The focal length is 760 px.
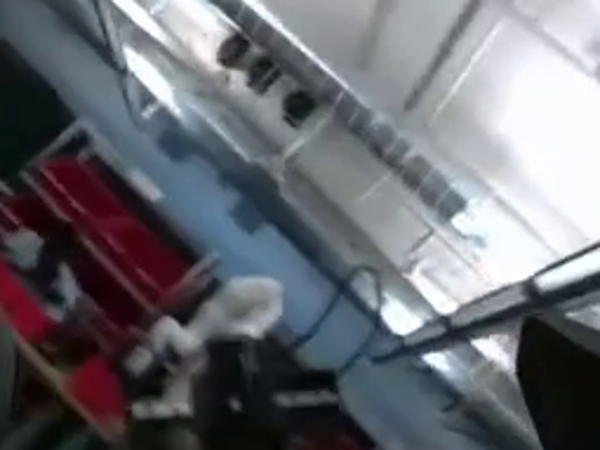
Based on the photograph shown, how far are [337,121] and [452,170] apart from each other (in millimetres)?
938

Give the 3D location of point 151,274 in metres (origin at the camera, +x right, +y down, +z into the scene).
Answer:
(-0.927, 0.305, 4.657)

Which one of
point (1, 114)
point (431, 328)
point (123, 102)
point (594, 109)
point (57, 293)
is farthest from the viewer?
point (123, 102)

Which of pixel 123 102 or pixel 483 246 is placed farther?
pixel 123 102

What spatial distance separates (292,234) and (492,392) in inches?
64.05

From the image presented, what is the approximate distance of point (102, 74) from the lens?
5.132 meters

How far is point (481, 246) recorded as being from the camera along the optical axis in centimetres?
444.3

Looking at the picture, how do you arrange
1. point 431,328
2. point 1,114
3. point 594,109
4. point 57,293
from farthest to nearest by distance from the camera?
point 431,328
point 1,114
point 57,293
point 594,109

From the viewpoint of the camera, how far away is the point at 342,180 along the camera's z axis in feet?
15.772

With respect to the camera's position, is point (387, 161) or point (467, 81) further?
point (387, 161)

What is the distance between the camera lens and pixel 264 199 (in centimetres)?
511.1

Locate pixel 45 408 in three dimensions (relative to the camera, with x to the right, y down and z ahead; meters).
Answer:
(-1.138, 0.820, 3.298)

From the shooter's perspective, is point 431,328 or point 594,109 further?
point 431,328

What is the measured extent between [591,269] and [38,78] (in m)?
3.372

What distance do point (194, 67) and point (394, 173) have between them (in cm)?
150.2

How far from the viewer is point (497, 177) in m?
4.042

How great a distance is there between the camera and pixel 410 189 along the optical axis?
470.2 cm

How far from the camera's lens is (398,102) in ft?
13.933

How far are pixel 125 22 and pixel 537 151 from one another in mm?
2959

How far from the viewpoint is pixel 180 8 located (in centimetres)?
503.6

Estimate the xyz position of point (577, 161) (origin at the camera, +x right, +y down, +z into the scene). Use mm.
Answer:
(1183, -275, 3439)

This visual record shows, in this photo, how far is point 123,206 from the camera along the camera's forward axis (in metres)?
4.767

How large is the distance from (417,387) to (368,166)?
1509 mm
